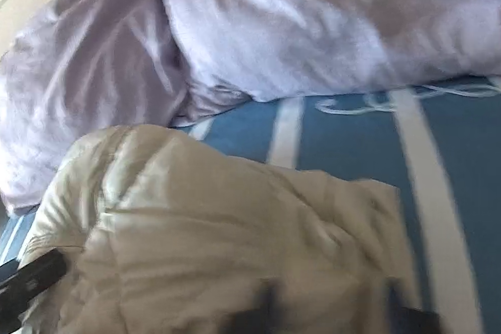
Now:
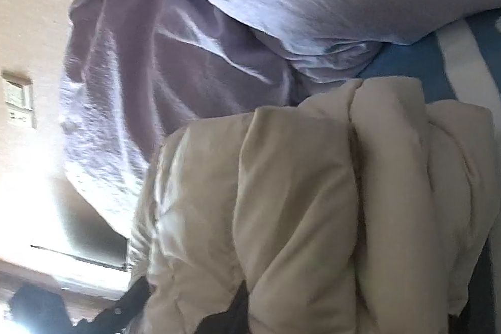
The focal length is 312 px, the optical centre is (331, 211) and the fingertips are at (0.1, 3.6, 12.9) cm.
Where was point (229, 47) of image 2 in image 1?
[161, 56]
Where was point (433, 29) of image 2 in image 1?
[281, 96]
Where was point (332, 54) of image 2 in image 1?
[216, 90]
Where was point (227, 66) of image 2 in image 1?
[151, 68]
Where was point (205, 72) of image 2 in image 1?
[137, 65]
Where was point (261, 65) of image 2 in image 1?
[173, 79]
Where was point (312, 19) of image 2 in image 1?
[217, 62]
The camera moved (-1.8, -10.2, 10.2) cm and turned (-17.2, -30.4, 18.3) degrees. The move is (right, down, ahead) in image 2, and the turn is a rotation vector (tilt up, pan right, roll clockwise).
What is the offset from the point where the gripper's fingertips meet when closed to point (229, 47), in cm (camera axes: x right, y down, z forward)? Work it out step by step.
Match in image 1: (161, 56)
Lens distortion: too large to triangulate
Depth ≈ 24.1 cm
Right of the camera ≈ -9.2 cm
Down from the camera ≈ -14.7 cm
From the fingertips = (right, down, depth) - fingertips = (-9.2, -14.7, 24.1) - (0.1, 3.6, 12.9) = (-9.3, -18.3, 11.2) cm
Is that point where the fingertips would close? no
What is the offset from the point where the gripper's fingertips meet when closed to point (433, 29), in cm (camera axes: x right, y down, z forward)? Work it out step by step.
Match in image 1: (281, 96)
Lens distortion: too large to triangulate
Depth ≈ 19.7 cm
Right of the camera ≈ 7.7 cm
Down from the camera ≈ -13.7 cm
From the fingertips = (right, down, depth) - fingertips = (7.7, -13.7, 19.7) - (0.1, 3.6, 12.9) = (7.6, -17.3, 6.8) cm
Is that point where the fingertips would close? no
